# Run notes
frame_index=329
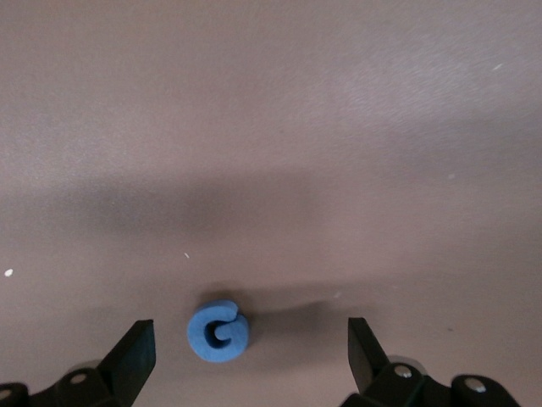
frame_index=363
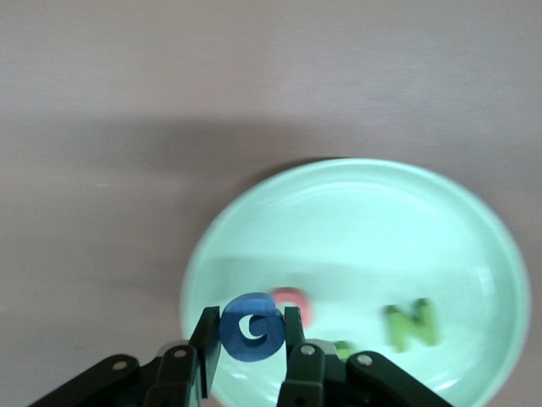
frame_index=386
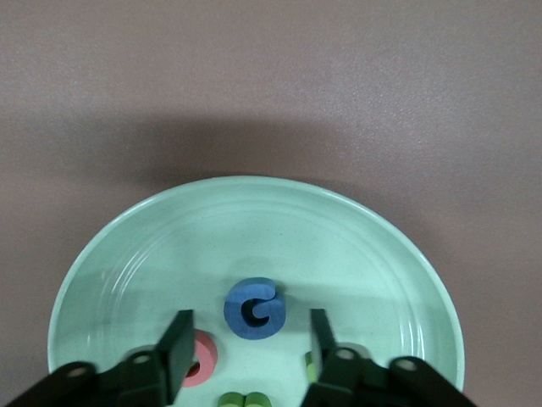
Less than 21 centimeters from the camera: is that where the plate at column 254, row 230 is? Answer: yes
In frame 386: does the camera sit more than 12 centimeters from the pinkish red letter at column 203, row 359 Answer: yes
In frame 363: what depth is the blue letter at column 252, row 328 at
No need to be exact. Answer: 14 centimeters
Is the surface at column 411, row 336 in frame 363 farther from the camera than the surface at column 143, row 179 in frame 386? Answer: yes
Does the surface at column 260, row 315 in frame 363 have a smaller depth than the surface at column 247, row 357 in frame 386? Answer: yes
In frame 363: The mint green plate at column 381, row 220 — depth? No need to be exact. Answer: 20 centimeters
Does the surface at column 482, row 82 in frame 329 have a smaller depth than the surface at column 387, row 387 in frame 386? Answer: no
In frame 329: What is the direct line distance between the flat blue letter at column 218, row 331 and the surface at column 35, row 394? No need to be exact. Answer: 8 centimeters
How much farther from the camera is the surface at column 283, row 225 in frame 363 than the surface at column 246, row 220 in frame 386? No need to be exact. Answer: 4 centimeters
